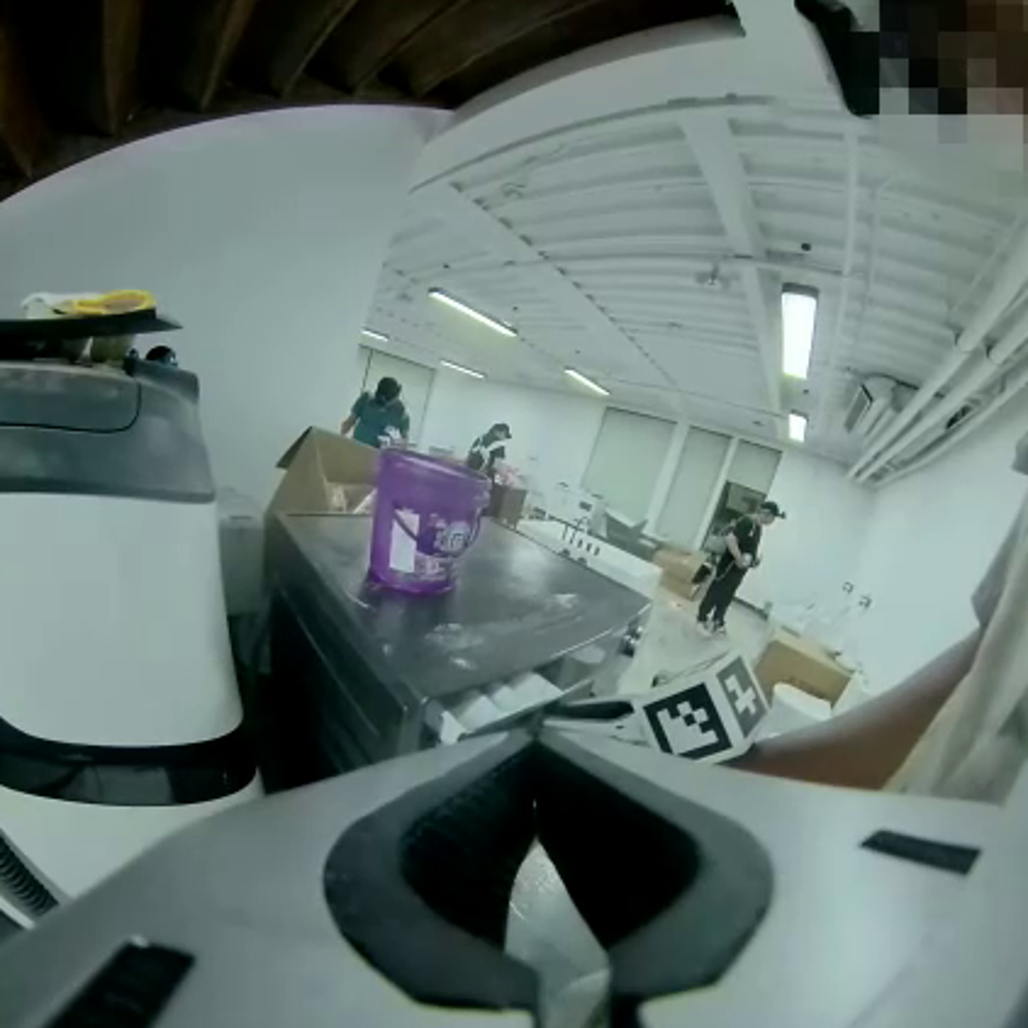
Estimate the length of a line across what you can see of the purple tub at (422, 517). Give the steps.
Physical size ≈ 14.4 cm
Edges: (373, 518), (478, 527)
Apparent size = √((478 − 373)² + (527 − 518)²) = 105 px
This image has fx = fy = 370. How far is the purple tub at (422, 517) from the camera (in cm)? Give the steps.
Distance = focal length × physical size ÷ apparent size = 370 × 14.4 ÷ 105 = 50.7 cm
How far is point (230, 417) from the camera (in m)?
1.106
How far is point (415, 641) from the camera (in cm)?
39.0
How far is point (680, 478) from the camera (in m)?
4.856
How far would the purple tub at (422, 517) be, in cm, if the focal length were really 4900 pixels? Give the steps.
Distance = focal length × physical size ÷ apparent size = 4900 × 14.4 ÷ 105 = 672.0 cm
